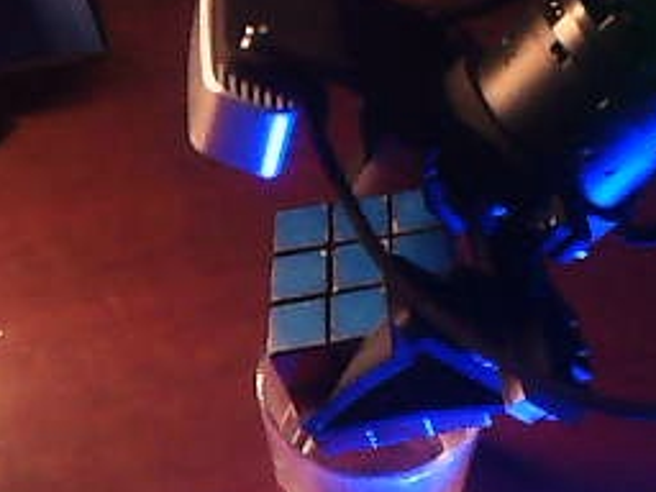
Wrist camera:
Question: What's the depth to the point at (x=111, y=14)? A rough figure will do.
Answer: Approximately 62 cm.

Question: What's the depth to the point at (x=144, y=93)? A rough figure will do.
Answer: Approximately 59 cm.

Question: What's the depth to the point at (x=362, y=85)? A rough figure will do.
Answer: Approximately 31 cm.

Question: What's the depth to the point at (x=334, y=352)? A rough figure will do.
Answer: Approximately 34 cm.

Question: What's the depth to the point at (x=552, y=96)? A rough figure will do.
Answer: Approximately 31 cm.

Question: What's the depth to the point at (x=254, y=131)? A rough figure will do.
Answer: Approximately 30 cm.

